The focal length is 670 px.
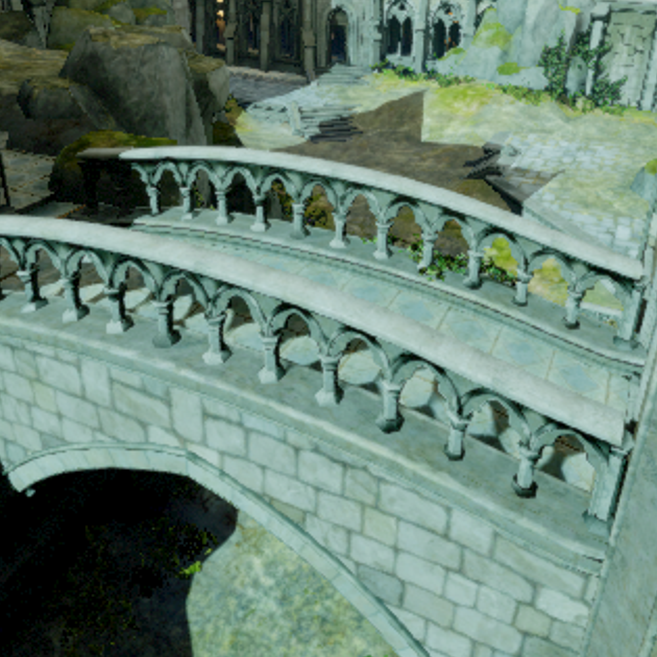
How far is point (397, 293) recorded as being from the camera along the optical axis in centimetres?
927

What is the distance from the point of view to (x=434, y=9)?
39.6 meters

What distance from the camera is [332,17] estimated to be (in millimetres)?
40616

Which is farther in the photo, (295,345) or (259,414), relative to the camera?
(295,345)

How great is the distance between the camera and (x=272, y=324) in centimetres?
683

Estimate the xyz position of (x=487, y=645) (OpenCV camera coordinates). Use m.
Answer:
(1.66, 3.16, 7.40)

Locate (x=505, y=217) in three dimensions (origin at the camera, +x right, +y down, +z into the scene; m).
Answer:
(2.29, -1.45, 8.34)

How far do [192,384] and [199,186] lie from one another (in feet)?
39.6

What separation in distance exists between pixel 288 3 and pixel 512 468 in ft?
132

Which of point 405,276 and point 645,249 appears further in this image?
point 645,249

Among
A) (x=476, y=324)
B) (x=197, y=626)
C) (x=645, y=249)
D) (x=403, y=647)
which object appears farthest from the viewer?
(x=197, y=626)

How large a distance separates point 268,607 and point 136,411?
639 centimetres

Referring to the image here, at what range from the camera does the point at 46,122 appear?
14967mm

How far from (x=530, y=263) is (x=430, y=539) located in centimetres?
365

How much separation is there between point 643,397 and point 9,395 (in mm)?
7788

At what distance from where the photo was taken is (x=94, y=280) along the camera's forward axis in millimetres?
9730

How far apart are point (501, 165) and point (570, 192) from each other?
371 centimetres

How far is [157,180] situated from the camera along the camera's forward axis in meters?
10.7

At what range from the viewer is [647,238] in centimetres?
1141

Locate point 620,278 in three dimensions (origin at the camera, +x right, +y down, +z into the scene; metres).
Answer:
(3.64, -0.66, 8.10)

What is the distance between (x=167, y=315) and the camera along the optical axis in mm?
7494

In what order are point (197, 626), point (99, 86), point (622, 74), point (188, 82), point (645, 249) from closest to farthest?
point (645, 249) → point (197, 626) → point (99, 86) → point (188, 82) → point (622, 74)
